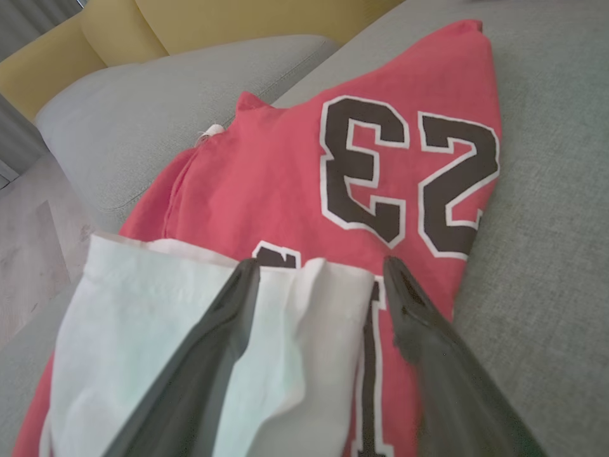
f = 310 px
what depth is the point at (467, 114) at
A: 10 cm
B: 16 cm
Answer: B: 16 cm
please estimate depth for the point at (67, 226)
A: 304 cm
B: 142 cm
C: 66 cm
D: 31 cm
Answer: B: 142 cm
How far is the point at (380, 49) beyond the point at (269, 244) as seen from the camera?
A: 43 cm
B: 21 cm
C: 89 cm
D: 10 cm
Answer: B: 21 cm
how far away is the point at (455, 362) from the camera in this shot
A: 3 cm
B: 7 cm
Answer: B: 7 cm
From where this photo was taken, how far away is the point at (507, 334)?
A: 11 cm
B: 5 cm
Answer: A: 11 cm
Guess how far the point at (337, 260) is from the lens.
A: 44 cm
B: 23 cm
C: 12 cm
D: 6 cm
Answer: C: 12 cm
